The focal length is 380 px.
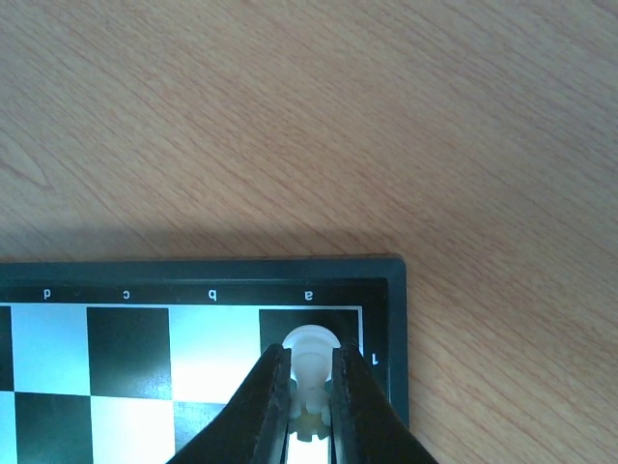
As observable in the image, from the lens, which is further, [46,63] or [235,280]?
[46,63]

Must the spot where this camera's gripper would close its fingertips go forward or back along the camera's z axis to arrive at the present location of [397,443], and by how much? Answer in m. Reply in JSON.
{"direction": "back", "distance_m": 0.043}

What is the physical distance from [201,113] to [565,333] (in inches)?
5.75

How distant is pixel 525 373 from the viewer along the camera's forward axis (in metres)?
0.12

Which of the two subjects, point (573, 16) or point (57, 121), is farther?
point (57, 121)

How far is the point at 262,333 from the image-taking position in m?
0.12

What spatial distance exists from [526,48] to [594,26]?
0.02m

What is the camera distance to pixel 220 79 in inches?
5.46

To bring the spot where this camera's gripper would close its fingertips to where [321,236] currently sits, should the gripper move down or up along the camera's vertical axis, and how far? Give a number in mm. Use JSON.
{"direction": "up", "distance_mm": 32}

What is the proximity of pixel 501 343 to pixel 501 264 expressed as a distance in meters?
0.03

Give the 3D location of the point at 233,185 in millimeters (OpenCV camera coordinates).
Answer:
(-28, -17, 139)

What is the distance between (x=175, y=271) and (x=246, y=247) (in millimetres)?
26

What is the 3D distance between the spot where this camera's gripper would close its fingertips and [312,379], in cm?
0.5

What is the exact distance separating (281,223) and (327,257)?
21mm

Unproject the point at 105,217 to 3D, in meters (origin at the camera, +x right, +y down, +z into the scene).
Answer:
(-0.081, -0.005, 0.148)

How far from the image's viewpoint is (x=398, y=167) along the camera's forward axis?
0.421 ft

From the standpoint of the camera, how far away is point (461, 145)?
12.5cm

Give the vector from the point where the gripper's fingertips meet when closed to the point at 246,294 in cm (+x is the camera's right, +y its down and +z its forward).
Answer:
(-2.1, -1.4, 2.6)

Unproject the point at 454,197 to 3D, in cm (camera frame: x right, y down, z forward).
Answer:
(4.8, -1.1, 12.5)

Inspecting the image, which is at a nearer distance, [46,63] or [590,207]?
[590,207]

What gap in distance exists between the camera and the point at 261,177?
0.14 meters

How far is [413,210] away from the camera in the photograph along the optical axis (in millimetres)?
128

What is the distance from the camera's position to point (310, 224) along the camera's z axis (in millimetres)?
134

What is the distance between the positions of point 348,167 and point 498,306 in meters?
0.07

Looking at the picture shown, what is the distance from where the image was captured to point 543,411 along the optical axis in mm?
122
